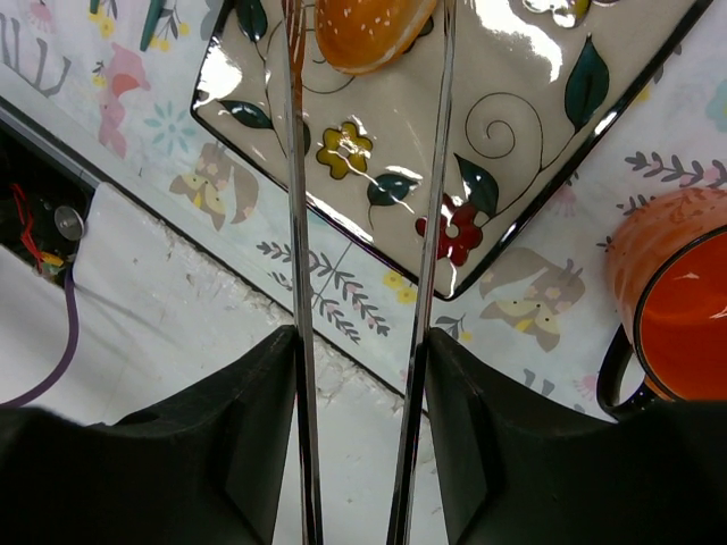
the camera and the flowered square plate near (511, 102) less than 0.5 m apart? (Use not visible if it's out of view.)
yes

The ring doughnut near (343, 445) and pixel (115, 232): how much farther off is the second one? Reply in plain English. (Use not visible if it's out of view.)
not visible

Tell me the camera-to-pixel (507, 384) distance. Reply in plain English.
The depth is 0.092 m.

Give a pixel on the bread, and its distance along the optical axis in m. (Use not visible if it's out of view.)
(369, 27), 0.220 m

